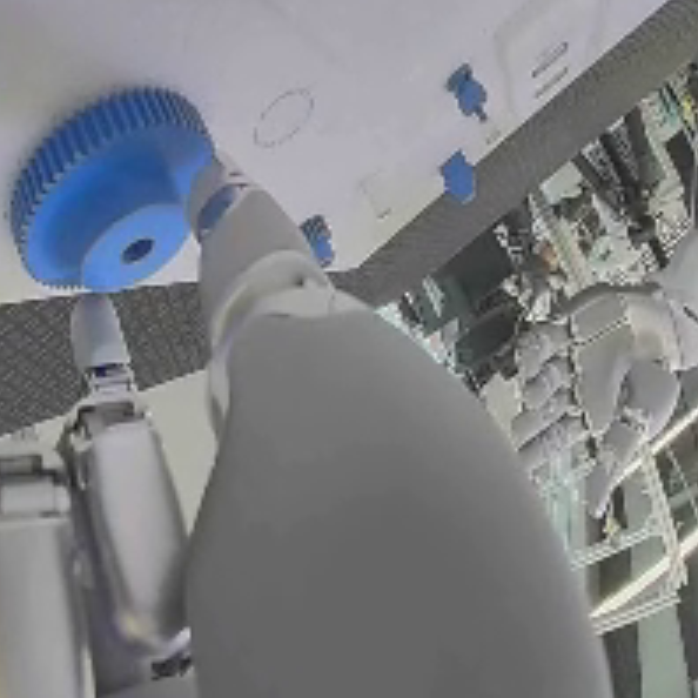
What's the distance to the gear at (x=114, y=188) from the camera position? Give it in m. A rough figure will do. 0.10 m
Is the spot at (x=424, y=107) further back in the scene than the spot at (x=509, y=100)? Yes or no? no
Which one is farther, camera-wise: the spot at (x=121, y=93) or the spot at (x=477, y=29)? the spot at (x=477, y=29)
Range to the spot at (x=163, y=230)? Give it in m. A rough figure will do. 0.12 m
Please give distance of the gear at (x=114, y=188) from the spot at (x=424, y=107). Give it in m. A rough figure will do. 0.17 m
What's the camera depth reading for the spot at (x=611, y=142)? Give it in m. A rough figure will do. 0.84 m
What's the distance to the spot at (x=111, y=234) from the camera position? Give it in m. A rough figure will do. 0.11 m
